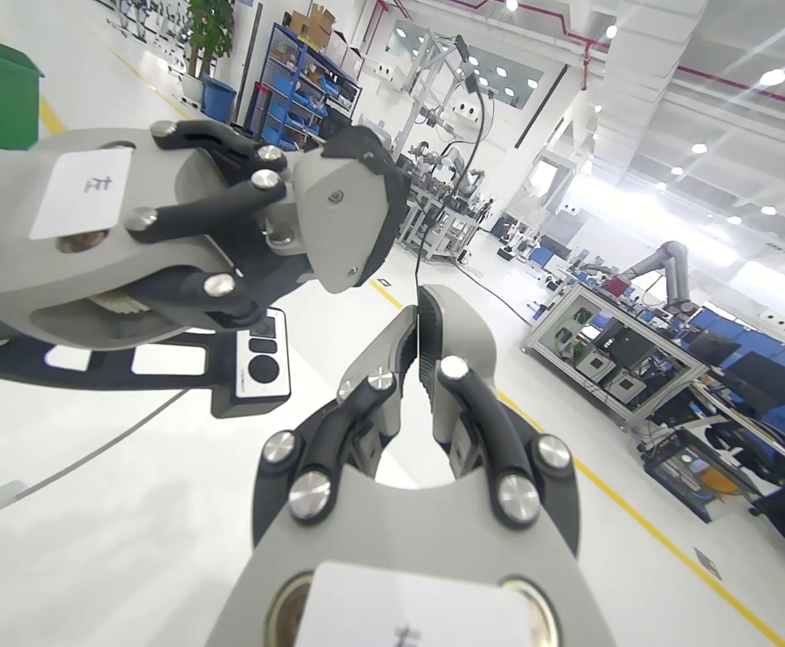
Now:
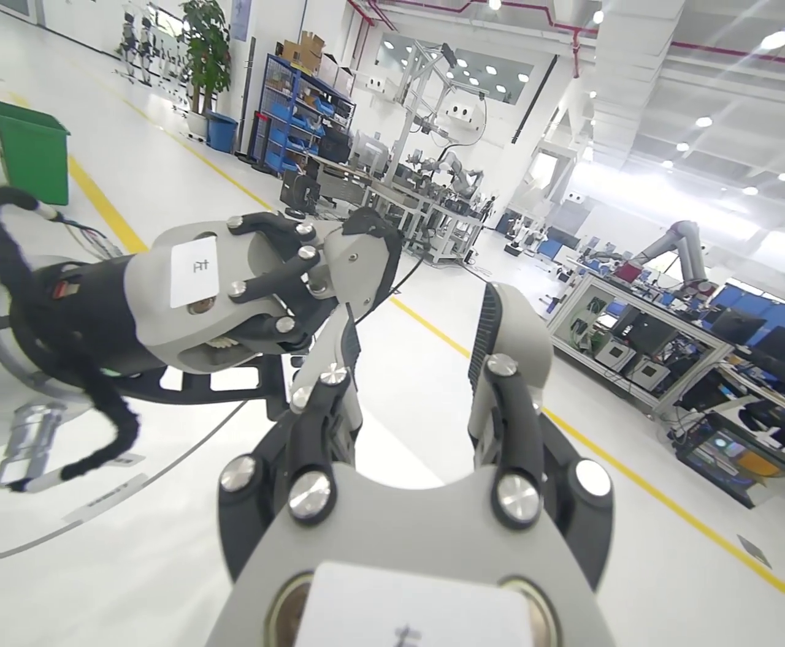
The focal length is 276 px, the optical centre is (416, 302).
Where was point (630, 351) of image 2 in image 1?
[610, 363]
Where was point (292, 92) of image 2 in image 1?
[297, 66]
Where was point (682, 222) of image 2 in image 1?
[672, 243]
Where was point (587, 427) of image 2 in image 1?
[562, 434]
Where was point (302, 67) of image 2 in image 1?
[310, 41]
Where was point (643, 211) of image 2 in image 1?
[633, 229]
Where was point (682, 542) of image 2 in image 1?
[644, 553]
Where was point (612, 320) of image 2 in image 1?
[595, 331]
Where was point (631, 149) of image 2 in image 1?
[628, 167]
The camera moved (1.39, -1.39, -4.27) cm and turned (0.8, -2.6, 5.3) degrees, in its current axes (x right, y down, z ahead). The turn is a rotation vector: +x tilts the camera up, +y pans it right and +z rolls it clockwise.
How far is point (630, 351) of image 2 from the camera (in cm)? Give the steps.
Same point in image 1: (610, 363)
Lens distortion: small
Without the rotation = (610, 363) rotated by (-0.8, 2.6, -5.3) degrees = (635, 350)
Disparity in x = 635 - 630 = 5 px, too small to triangulate
Depth ≈ 266.5 cm
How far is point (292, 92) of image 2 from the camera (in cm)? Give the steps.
Same point in image 1: (297, 66)
Lens distortion: small
Without the rotation = (297, 66) rotated by (-0.8, 2.6, -5.3) degrees = (293, 88)
Disparity in y = 88 - 92 = -4 px, too small to triangulate
Depth ≈ 443.7 cm
